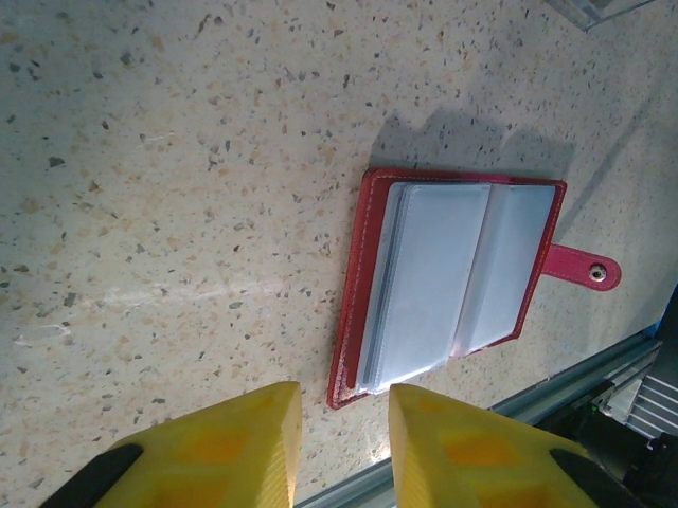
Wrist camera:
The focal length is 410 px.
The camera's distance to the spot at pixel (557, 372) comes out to 37.6 cm.
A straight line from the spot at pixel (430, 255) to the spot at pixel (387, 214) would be 3.1 cm long.
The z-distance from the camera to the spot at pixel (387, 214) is 15.5 cm.
